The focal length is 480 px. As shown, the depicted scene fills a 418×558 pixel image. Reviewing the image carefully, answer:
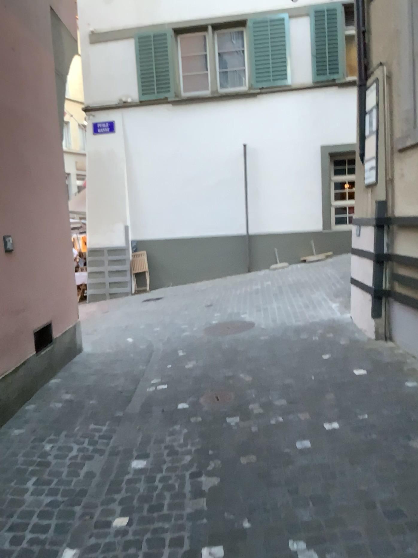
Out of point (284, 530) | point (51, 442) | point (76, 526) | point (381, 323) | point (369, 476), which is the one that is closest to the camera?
point (284, 530)

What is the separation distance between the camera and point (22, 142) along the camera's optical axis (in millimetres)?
4114

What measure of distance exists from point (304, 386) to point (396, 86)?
2.80m

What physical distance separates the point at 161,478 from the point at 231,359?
219cm

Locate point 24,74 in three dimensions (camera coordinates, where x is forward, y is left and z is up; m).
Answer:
(4.30, 1.65, 1.83)

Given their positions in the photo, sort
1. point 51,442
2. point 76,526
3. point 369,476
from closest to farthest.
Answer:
1. point 76,526
2. point 369,476
3. point 51,442

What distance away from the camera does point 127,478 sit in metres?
2.86

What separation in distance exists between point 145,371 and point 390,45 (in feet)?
12.6

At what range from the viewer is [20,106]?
4096 mm

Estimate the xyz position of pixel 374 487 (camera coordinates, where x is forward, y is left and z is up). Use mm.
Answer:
(2531, -867, -1093)

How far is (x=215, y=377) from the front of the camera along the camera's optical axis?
4496 millimetres

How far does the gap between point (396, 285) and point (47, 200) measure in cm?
355

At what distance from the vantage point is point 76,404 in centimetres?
397

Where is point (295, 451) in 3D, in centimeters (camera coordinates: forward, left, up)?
(299, -54, -107)

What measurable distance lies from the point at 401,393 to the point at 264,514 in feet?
5.75

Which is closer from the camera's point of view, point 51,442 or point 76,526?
point 76,526

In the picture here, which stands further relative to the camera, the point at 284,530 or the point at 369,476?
the point at 369,476

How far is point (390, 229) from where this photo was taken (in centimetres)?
471

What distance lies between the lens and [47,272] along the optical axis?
462 centimetres

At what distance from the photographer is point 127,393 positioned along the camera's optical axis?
14.0 ft

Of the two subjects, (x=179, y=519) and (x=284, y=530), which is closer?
(x=284, y=530)

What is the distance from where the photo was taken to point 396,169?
453cm

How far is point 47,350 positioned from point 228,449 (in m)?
2.19
